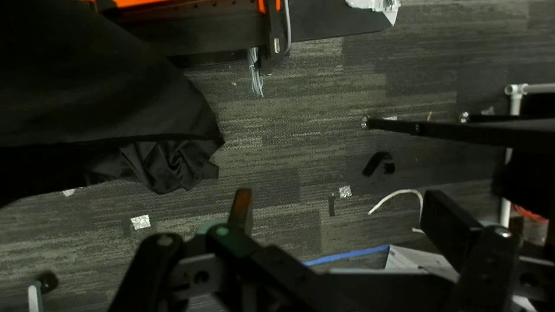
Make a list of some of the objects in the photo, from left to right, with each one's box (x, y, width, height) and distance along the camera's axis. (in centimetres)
- silver tape piece: [131, 214, 20, 16], 124.5 cm
- silver tape piece: [339, 185, 13, 13], 137.9 cm
- black metal pole: [361, 117, 194, 37], 52.0 cm

